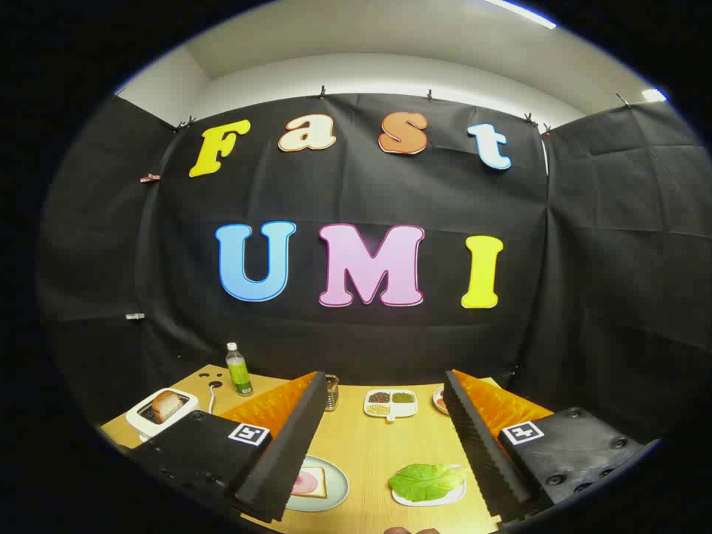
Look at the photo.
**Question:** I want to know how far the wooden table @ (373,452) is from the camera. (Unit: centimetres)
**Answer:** 40.5 centimetres.

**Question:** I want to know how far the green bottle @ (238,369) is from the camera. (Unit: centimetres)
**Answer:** 64.6 centimetres.

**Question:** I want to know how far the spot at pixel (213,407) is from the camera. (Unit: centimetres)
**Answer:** 54.5 centimetres.

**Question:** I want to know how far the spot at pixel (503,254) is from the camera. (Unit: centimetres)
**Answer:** 80.3 centimetres.

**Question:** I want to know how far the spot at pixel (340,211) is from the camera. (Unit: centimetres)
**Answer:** 83.7 centimetres.

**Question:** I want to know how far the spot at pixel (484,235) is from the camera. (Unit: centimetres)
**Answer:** 80.8 centimetres.

